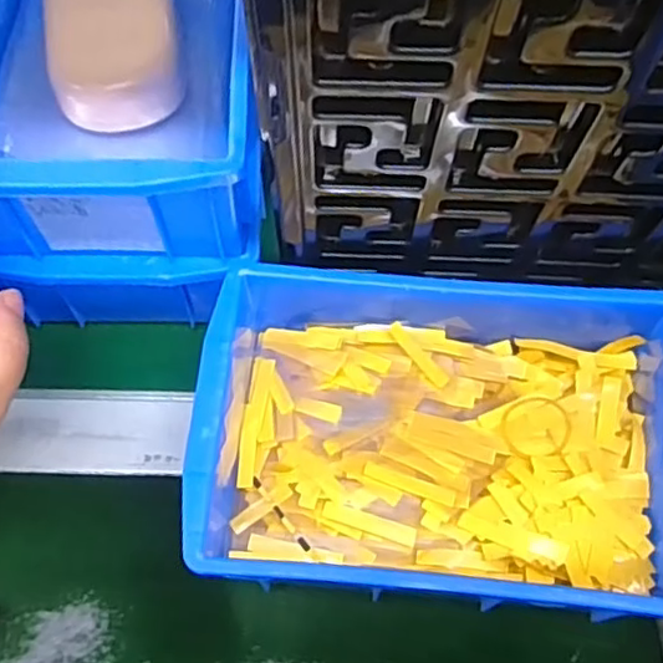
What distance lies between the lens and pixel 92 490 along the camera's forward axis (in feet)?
1.103

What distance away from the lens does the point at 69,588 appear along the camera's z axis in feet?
1.025

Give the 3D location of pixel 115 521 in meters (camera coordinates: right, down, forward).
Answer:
(-0.101, 0.089, 0.329)

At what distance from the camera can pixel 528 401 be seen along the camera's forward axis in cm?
32.0

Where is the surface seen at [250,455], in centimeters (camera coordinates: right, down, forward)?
(-3.5, 5.5, 31.1)

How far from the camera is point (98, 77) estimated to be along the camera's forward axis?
1.134 feet

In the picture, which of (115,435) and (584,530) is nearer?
(584,530)

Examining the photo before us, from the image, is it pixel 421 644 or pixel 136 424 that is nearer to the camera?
pixel 421 644

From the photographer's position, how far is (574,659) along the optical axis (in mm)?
299

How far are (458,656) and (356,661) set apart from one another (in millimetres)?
44

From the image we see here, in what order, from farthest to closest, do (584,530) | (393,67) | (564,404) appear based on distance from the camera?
(564,404) > (584,530) > (393,67)

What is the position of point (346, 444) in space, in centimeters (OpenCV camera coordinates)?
(0.6, 4.9, 30.8)

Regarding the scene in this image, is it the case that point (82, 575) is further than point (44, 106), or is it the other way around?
point (44, 106)

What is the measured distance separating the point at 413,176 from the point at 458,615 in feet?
0.601

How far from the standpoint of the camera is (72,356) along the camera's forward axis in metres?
0.384

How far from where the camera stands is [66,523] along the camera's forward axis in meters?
0.328

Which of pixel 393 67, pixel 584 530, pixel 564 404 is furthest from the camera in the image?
pixel 564 404

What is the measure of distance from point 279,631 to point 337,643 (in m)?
0.026

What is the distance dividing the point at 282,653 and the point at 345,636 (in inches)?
1.10

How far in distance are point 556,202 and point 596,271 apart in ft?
0.220

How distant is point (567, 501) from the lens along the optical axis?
296 millimetres

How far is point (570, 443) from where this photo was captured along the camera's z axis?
0.314 metres

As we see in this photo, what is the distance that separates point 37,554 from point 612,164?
28.3 centimetres
